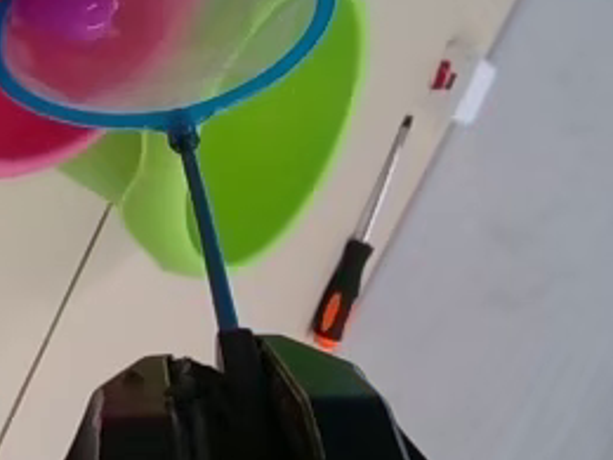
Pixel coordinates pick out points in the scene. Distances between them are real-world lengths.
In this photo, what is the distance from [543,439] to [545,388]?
3.7 cm

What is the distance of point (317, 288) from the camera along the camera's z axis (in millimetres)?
655

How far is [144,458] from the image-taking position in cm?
6.8

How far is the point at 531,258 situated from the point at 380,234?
0.109m

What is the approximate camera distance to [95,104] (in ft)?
0.578

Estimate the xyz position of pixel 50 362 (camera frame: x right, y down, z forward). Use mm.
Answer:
(-117, 60, 408)

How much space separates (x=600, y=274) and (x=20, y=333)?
445mm

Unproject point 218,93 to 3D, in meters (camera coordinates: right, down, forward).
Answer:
(-0.017, -0.026, 0.176)

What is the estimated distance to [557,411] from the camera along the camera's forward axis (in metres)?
0.684

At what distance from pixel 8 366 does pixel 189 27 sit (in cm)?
24.1

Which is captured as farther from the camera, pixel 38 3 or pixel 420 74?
pixel 420 74

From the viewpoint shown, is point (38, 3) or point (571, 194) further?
point (571, 194)

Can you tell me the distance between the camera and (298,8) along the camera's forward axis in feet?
0.616

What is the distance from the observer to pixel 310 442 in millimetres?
70

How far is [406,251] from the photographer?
73.4 cm

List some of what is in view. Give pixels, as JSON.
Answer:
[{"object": "net", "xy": [163, 10]}]

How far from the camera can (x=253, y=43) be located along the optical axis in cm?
18.4
